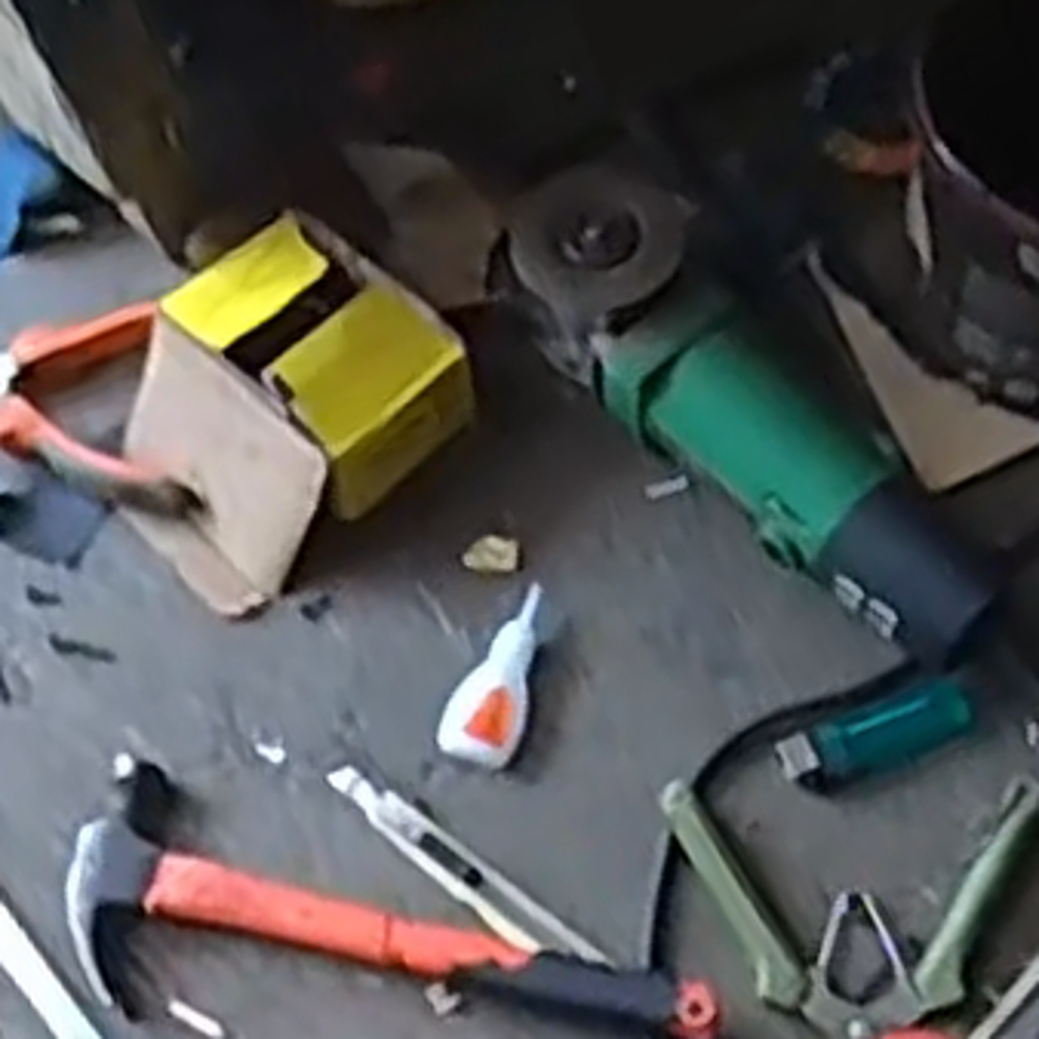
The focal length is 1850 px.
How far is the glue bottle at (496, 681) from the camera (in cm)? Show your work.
Opposite edges: (539, 583), (468, 762)
Real span parallel to the image plane ≈ 8.2 cm
Span in the image = √((539 − 468)² + (762 − 583)²) = 193 px
Depth = focal length × real span / span in the image = 1850 × 8.2 / 193 = 78.6 cm
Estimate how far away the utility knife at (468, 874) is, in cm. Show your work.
Opposite edges: (343, 765), (597, 961)
Real span parallel to the image plane ≈ 13.1 cm
Span in the image = √((597 − 343)² + (961 − 765)²) = 321 px
Depth = focal length × real span / span in the image = 1850 × 13.1 / 321 = 75.5 cm
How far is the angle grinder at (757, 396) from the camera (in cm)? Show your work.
Opposite edges: (543, 182), (936, 665)
Real span parallel to the image plane ≈ 27.0 cm
Span in the image = √((936 − 543)² + (665 − 182)²) = 623 px
Depth = focal length × real span / span in the image = 1850 × 27.0 / 623 = 80.2 cm
